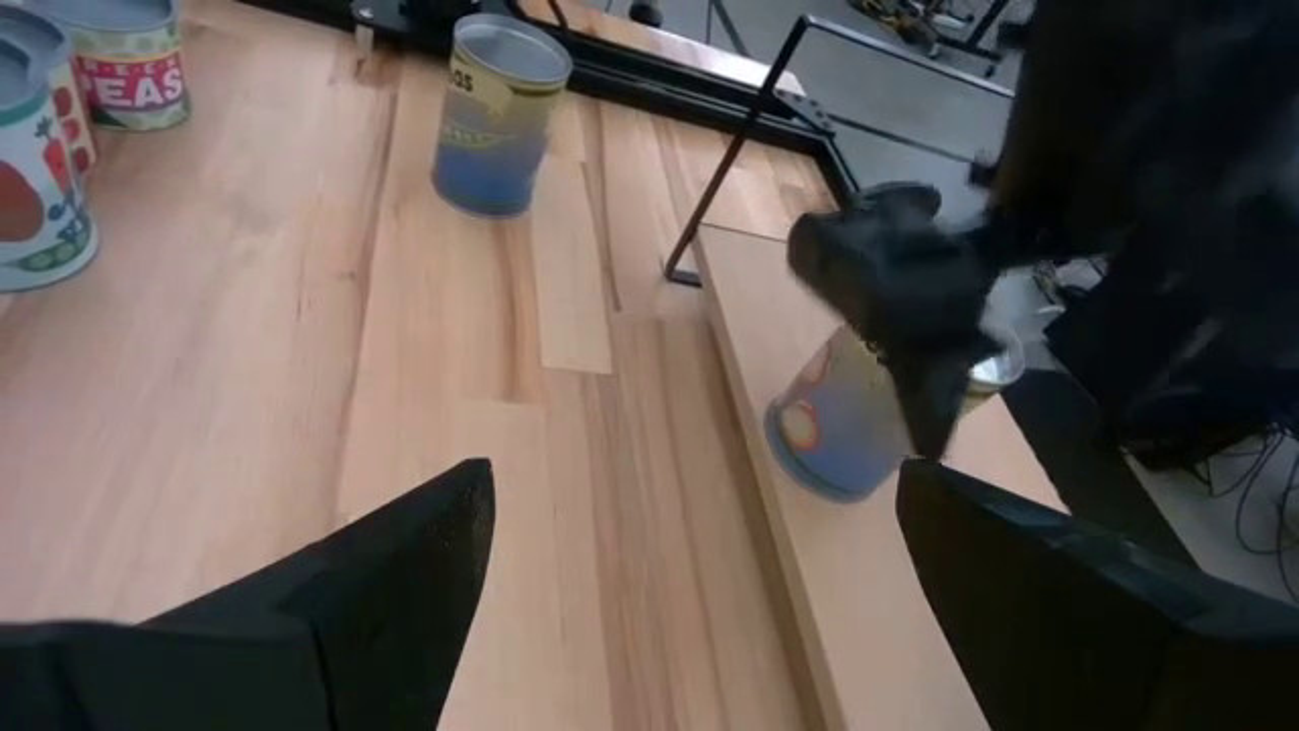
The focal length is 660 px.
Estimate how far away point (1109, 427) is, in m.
2.036
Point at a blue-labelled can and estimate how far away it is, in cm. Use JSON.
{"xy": [512, 68], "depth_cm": 36.7}
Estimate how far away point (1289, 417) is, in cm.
186.5
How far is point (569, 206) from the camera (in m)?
0.463
